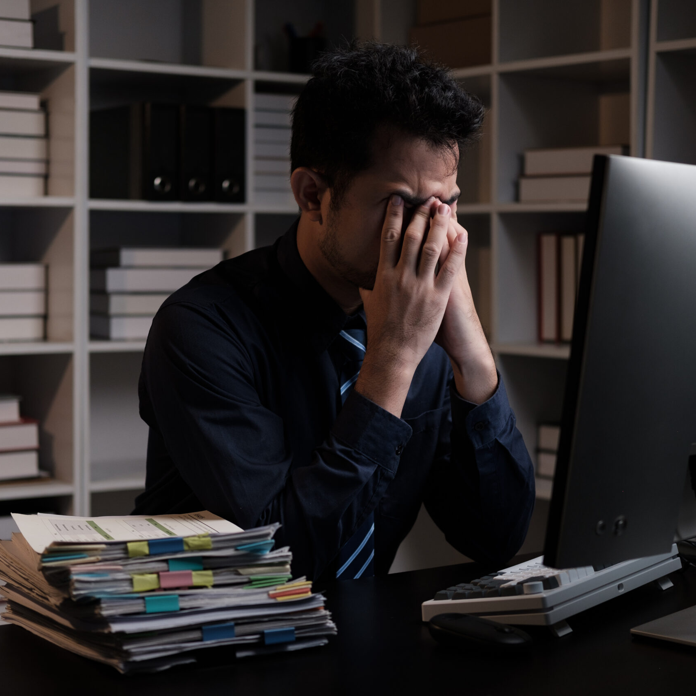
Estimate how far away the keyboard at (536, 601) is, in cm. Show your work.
Edge pixels: (441, 590), (678, 569)
Real span ≈ 26.0 cm
Apparent span = √((678 - 441)² + (590 - 569)²) = 238 px
Focal length ≈ 1030 px
Distance = focal length · real span / apparent span = 1030 · 26.0 / 238 = 112.5 cm
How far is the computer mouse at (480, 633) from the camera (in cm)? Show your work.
Edge pixels: (428, 625), (532, 640)
Real span ≈ 10.6 cm
Apparent span = √((532 - 428)² + (640 - 625)²) = 105 px
Distance = focal length · real span / apparent span = 1030 · 10.6 / 105 = 104.0 cm
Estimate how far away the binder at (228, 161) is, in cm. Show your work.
Edge pixels: (228, 107), (229, 202)
Real span ≈ 26.0 cm
Apparent span = √((229 - 228)² + (202 - 107)²) = 95 px
Distance = focal length · real span / apparent span = 1030 · 26.0 / 95 = 281.9 cm
